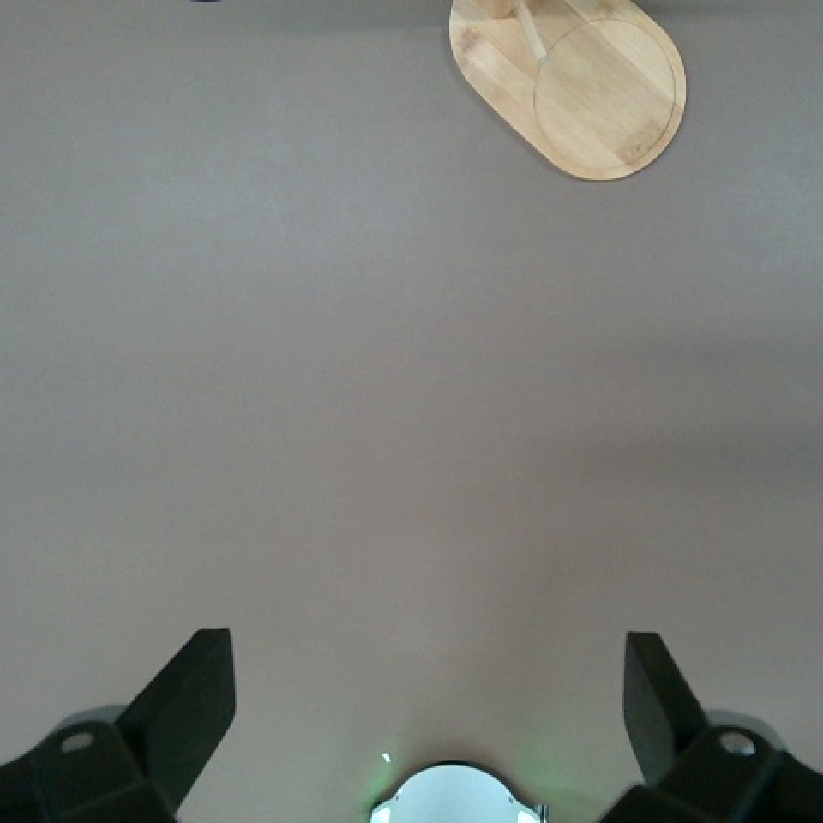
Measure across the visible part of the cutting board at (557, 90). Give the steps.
Actual size ≈ 17.7 cm
Edge pixels: (475, 90), (684, 90)
Size in the image = 684 − 475 = 209 px
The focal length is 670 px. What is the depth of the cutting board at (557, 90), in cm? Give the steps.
Depth = focal length × actual size ÷ size in the image = 670 × 17.7 ÷ 209 = 56.7 cm
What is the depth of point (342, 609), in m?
0.697
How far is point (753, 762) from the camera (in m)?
0.100
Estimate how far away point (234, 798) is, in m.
0.762
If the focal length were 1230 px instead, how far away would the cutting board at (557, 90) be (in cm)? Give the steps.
Depth = focal length × actual size ÷ size in the image = 1230 × 17.7 ÷ 209 = 104.2 cm
